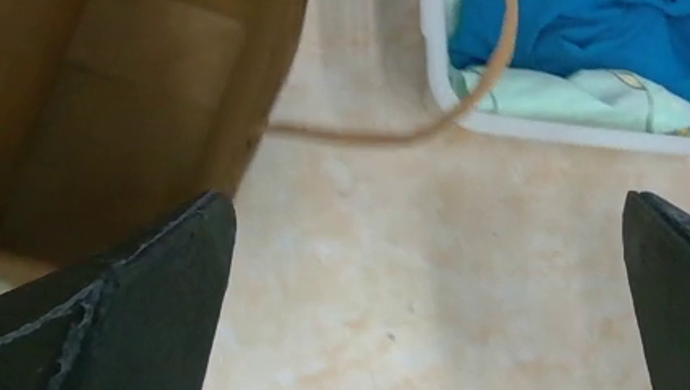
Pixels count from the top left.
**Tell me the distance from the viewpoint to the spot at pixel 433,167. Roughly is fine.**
Approximately 55 cm.

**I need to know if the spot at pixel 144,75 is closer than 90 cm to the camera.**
Yes.

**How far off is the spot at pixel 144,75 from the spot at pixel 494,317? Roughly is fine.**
Approximately 31 cm.

